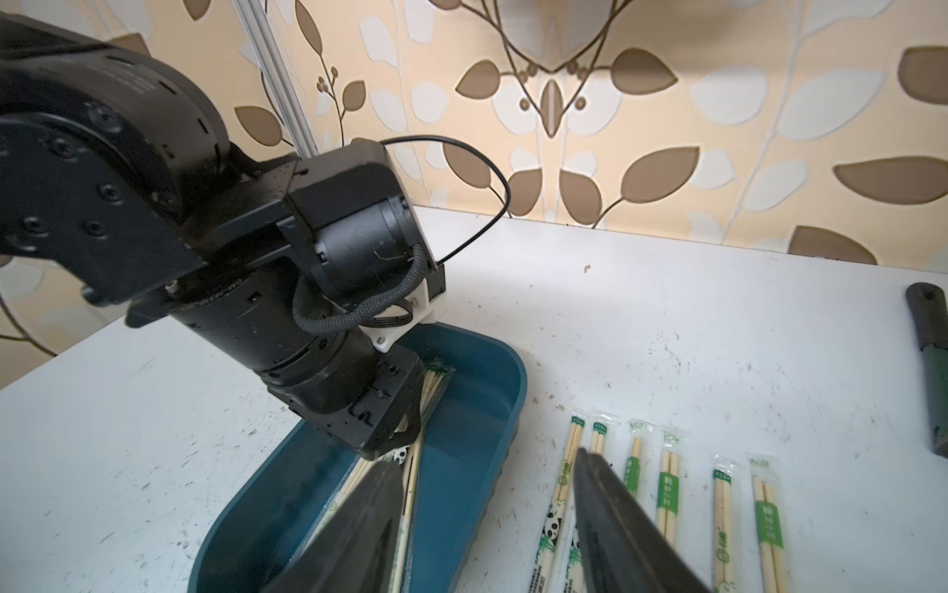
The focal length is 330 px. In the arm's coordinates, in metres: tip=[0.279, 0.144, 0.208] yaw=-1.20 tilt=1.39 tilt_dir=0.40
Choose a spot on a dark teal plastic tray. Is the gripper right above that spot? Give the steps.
Dark teal plastic tray: at (258, 532)
Spot straight below the gripper: below the picture
Gap right in the picture ≈ -0.195 m
Gap up in the picture ≈ 0.051 m
Picture right, in the arm's axes = (cos(yaw), sin(yaw)) = (cos(-1.20), sin(-1.20)) = (0.362, -0.932)
Picture up, in the arm's axes = (-sin(yaw), cos(yaw)) = (0.932, 0.362)
Move = gap right × picture right + gap up × picture up = -0.195 × (0.362, -0.932) + 0.051 × (0.932, 0.362) = (-0.023, 0.200) m
Target = tip + move = (0.279, 0.144) + (-0.023, 0.200) = (0.256, 0.344) m
Length of the move = √((-0.023)² + 0.200²) = 0.201 m
Lined up (within 0.02 m)? 0.201 ≥ 0.02, so no
